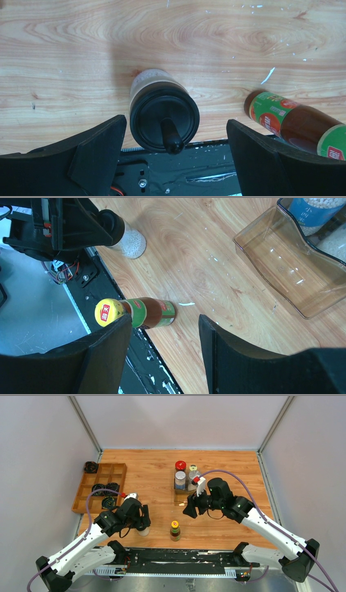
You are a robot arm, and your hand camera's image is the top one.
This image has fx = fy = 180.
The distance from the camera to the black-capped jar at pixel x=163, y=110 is 5.8 in.
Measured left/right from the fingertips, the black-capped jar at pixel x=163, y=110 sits 0.4 in to the left.
